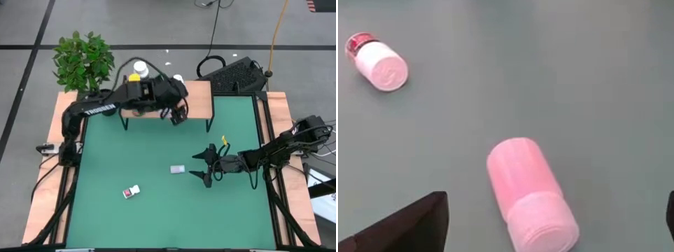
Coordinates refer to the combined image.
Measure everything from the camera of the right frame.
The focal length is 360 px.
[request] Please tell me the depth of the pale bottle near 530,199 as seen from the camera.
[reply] It's 17 cm away.
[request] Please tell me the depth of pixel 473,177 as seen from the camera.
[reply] It's 23 cm away.
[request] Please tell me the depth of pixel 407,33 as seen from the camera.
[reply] It's 41 cm away.
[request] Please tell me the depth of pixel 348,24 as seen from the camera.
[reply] It's 45 cm away.
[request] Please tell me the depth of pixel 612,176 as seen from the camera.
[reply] It's 21 cm away.
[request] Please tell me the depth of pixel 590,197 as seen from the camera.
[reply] It's 20 cm away.
